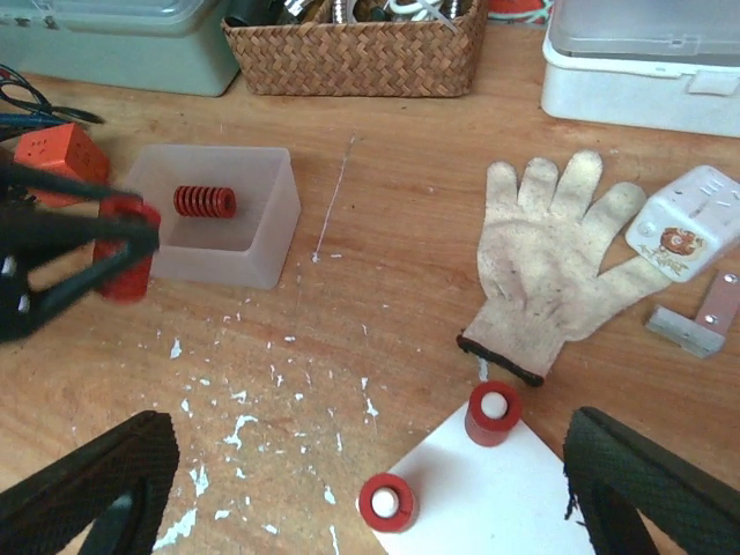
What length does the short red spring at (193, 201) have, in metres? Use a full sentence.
In real life, the short red spring at (193, 201) is about 0.058 metres long.
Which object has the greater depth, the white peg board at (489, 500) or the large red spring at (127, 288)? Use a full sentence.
Comparing the white peg board at (489, 500) with the large red spring at (127, 288), the object at greater depth is the white peg board.
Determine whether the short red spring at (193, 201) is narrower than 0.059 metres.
Yes.
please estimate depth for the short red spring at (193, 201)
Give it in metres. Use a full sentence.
The distance from the camera to the short red spring at (193, 201) is 0.423 metres.
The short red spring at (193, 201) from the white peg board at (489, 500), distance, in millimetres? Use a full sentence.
The direct distance between the short red spring at (193, 201) and the white peg board at (489, 500) works out to 350 millimetres.
